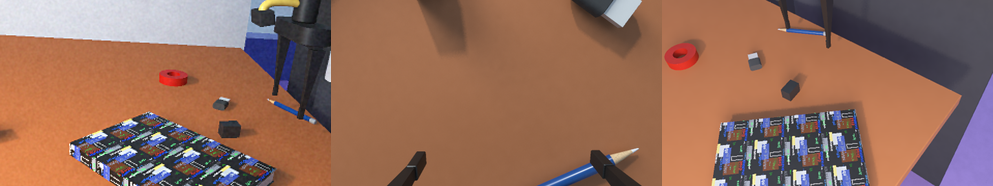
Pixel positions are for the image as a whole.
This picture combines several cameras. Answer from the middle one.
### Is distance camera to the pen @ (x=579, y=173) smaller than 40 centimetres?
yes

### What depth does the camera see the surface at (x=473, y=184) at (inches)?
7.9 inches or so.

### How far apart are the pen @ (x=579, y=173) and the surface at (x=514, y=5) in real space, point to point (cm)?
Close to 13.8 centimetres.

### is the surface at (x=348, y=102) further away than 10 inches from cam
no

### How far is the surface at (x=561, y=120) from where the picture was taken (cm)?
18.9 centimetres from the camera.

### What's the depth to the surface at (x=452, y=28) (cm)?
17.6 centimetres.

